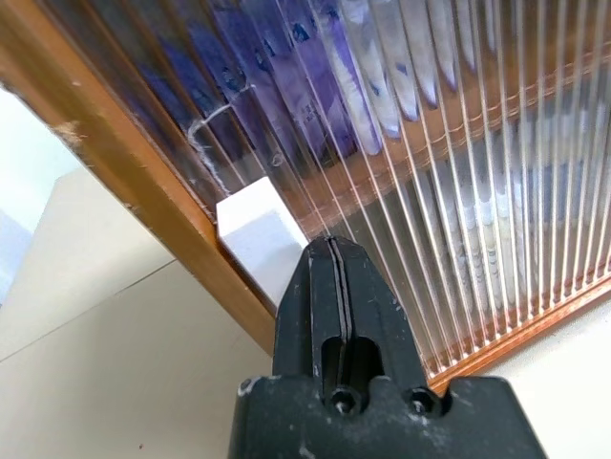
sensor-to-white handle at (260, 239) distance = 3.8 inches
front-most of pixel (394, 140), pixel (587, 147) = pixel (394, 140)
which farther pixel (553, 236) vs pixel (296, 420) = pixel (553, 236)
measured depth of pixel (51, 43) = 2.9 inches
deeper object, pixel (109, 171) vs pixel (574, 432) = pixel (574, 432)
